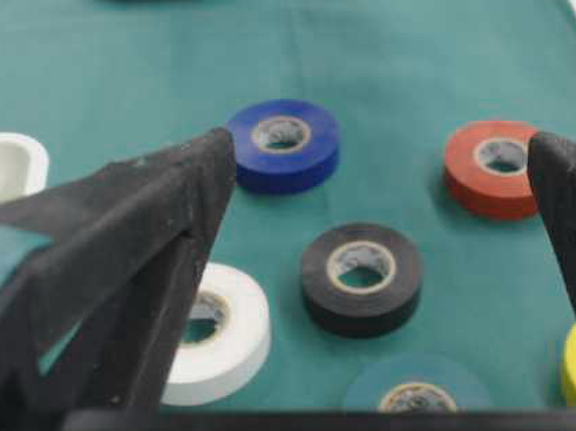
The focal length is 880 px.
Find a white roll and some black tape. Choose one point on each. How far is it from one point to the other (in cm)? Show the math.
White roll: pixel (215, 367), depth ≈ 42.0 cm
Black tape: pixel (349, 313), depth ≈ 44.9 cm
Offset in the image plane ≈ 6.7 cm
Depth offset = 44.9 - 42.0 = 2.9 cm
Straight-line distance = √(offset in the image plane² + depth offset²) = √(6.7² + 2.9²) = 7.3 cm
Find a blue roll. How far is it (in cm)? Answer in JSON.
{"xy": [285, 137], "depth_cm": 58.1}
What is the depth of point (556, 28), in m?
0.704
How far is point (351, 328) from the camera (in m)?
0.454
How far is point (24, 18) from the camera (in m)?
0.695
